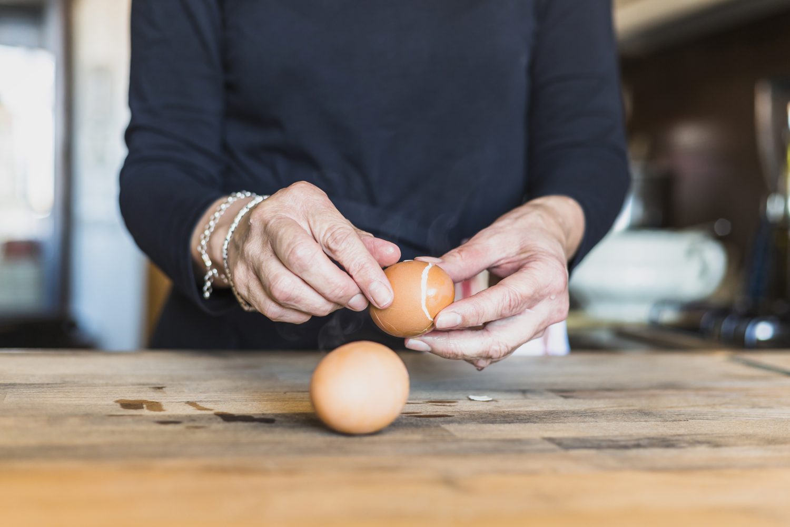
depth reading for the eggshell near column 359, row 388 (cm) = 51.1
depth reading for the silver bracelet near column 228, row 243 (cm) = 58.8
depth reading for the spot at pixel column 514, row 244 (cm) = 60.3
